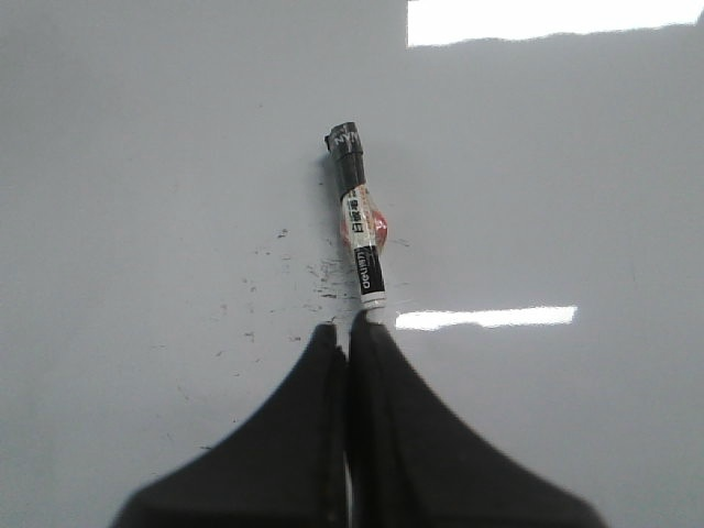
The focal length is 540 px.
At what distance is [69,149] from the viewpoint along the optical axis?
36.1 cm

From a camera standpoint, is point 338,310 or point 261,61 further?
point 261,61

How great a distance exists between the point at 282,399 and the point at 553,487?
43 mm

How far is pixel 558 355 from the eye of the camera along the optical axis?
331mm

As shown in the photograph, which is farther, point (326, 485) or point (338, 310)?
point (338, 310)

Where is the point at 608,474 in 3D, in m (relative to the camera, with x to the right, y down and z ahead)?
(0.149, 0.137, 0.316)

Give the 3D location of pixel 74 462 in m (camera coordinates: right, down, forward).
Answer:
(-0.164, 0.131, 0.320)

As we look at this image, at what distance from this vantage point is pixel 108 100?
14.50 inches

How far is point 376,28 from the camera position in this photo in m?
0.377

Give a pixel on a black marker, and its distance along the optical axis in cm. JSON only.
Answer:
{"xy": [360, 237], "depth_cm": 31.8}

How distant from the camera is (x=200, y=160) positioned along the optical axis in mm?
359

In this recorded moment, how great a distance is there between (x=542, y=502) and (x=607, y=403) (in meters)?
0.302

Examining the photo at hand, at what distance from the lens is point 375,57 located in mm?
373

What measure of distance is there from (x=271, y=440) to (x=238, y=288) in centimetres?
27.4

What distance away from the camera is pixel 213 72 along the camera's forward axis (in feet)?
1.220

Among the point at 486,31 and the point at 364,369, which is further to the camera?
the point at 486,31

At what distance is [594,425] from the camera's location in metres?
0.322
